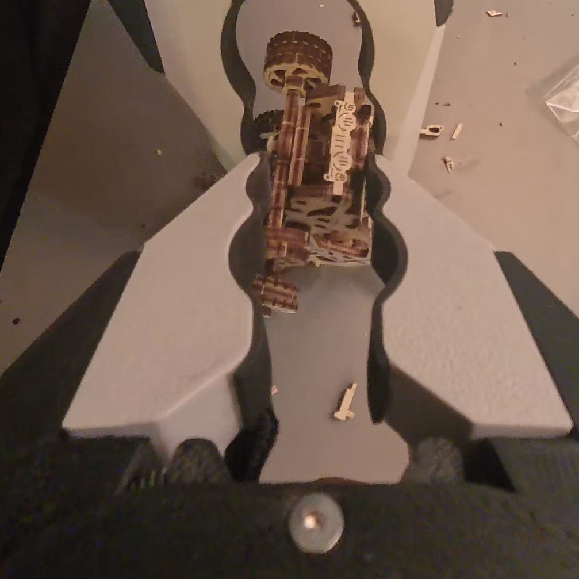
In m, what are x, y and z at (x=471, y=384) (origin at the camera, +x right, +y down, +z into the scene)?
(0.027, 0.013, 0.070)

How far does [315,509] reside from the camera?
0.188 ft

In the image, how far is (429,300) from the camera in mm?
82

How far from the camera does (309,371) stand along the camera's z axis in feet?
0.735

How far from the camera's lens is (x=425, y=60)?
12.1 centimetres

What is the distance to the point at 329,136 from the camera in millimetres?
132

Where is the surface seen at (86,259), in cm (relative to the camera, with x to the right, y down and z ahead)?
(-9.4, -1.7, 22.6)

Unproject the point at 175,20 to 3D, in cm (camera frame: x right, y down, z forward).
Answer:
(-3.1, -7.4, 11.7)

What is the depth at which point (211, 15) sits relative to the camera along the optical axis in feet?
0.379

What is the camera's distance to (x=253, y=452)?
217 millimetres

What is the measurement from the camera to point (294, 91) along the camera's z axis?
5.38 inches

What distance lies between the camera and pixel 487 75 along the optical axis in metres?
0.245
